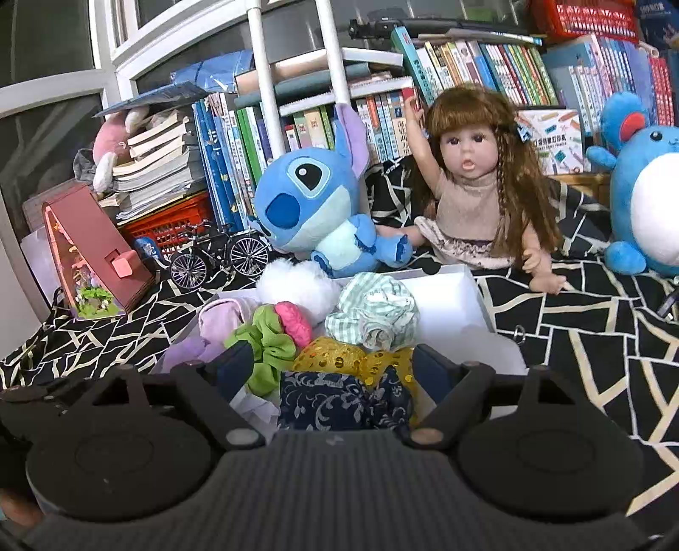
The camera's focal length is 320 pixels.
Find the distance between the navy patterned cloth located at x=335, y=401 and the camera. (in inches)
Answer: 6.9
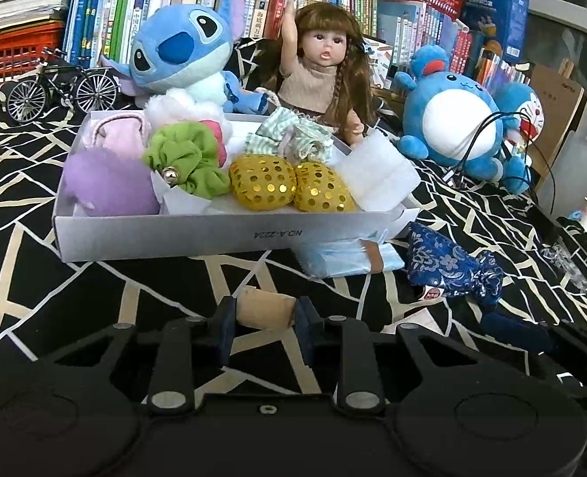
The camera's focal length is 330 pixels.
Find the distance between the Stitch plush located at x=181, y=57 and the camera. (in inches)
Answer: 13.9
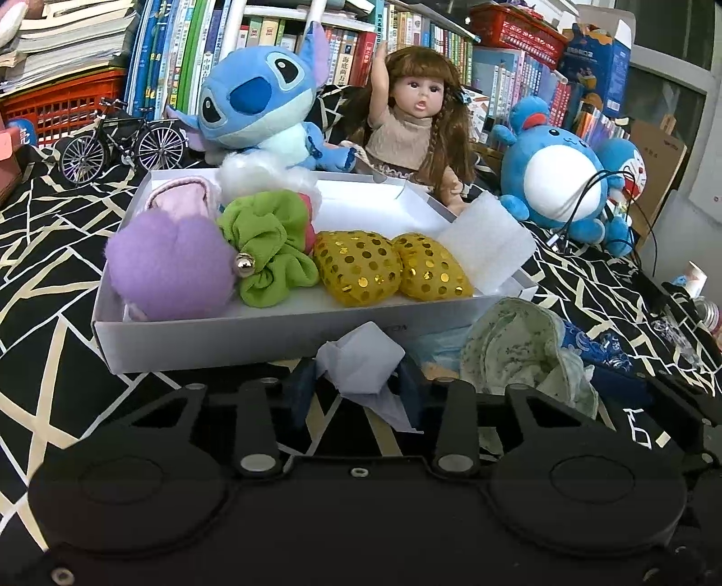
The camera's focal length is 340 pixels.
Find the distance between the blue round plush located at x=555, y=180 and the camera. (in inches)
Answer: 17.8
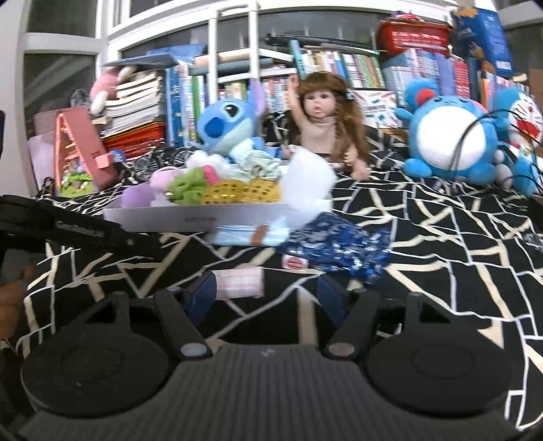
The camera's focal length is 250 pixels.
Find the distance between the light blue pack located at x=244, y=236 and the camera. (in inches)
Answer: 10.1
